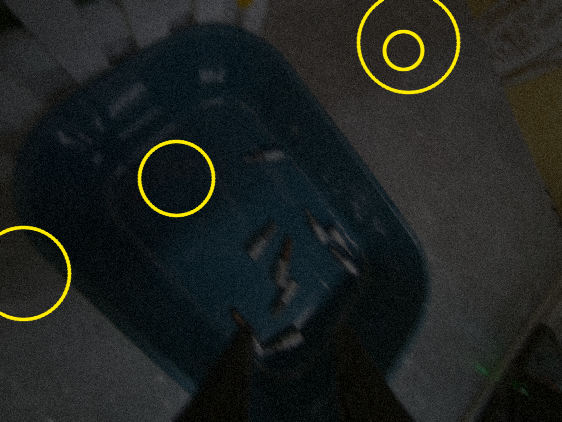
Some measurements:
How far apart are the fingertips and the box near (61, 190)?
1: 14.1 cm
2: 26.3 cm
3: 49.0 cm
1: 14.1 cm
